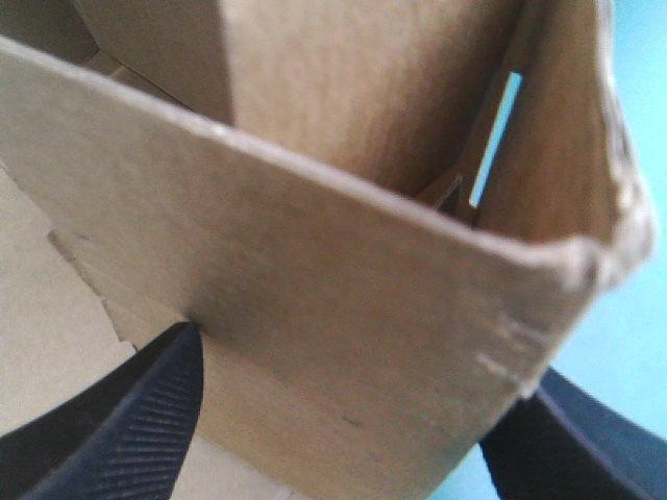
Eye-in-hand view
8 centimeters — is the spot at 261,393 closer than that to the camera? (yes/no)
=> No.
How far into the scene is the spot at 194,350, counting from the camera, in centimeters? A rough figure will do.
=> That's 11 centimeters.
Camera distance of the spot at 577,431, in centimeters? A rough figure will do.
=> 8 centimeters.
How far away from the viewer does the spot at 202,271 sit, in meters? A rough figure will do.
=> Looks like 0.10 meters.
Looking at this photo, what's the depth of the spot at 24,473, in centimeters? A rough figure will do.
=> Somewhere near 6 centimeters.
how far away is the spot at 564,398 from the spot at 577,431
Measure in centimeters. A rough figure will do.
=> Best guess: 1 centimeter.
